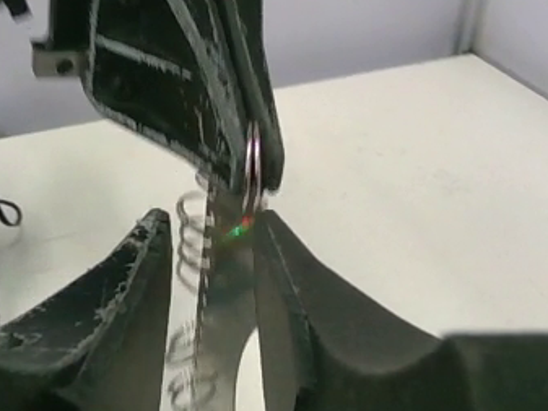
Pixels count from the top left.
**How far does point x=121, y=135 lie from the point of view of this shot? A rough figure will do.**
Approx. 75 cm.

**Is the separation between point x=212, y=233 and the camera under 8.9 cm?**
No.

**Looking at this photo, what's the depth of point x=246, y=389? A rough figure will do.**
Approx. 48 cm.

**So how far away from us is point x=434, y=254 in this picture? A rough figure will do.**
Approx. 61 cm.

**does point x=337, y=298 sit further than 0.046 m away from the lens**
Yes.

